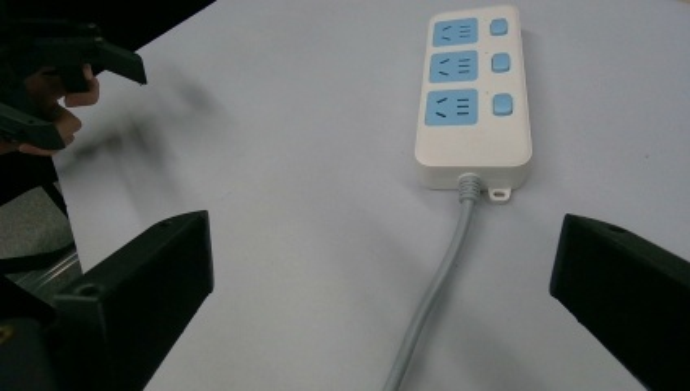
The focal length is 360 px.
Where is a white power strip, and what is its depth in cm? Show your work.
Pixel: (472, 126)
Edges: (420, 103), (526, 103)
Apparent size = 526 − 420 = 106 px
Real size ≈ 6.8 cm
Distance from the camera = focal length × real size ÷ apparent size = 360 × 6.8 ÷ 106 = 23.1 cm
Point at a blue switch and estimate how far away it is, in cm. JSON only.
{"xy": [502, 98], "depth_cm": 23.4}
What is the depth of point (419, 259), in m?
0.22
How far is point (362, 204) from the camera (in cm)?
25.5
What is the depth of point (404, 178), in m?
0.26
